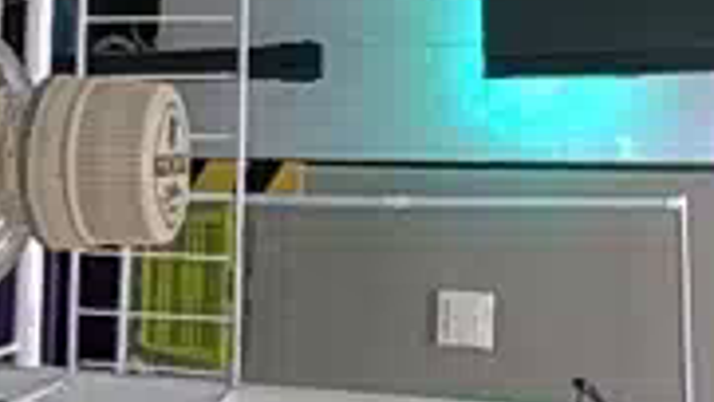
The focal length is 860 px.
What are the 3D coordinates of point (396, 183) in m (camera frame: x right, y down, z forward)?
(0.081, -0.043, 2.034)

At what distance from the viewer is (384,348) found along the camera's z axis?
2.002 meters

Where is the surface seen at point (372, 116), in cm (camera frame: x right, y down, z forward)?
(2.8, -19.8, 202.0)

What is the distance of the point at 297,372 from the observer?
2.026 metres

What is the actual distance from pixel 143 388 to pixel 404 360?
1.663m

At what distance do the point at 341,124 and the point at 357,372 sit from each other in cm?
57.2

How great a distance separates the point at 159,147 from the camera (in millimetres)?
156

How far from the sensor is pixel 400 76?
2009mm

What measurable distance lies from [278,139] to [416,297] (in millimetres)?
483

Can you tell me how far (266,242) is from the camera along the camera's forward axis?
204.3cm

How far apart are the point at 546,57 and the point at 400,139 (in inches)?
26.91

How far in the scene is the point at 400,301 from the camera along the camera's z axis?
1999mm

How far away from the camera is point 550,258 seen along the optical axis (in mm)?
1964

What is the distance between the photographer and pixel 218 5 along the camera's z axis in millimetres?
2071

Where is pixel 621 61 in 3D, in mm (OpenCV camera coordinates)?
(381, -210, 1343)

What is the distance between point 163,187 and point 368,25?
75.26 inches

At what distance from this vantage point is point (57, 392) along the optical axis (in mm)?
358

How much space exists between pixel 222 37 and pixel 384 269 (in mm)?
677
